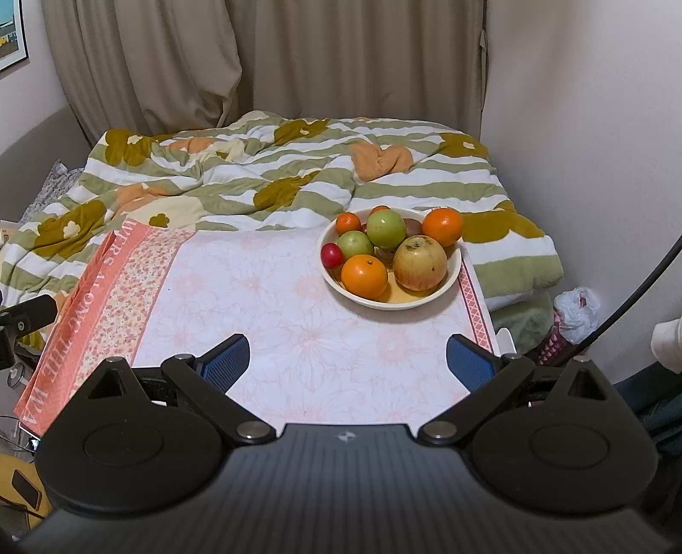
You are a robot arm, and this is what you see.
The green apple @ x=387, y=231 measures 51 millimeters across.
Of the green apple @ x=387, y=231 and the white plastic bag @ x=576, y=306, the lower depth value goes to the green apple.
The distance of the cloth @ x=330, y=358 from the green apple @ x=387, y=231 is about 175 millimeters.
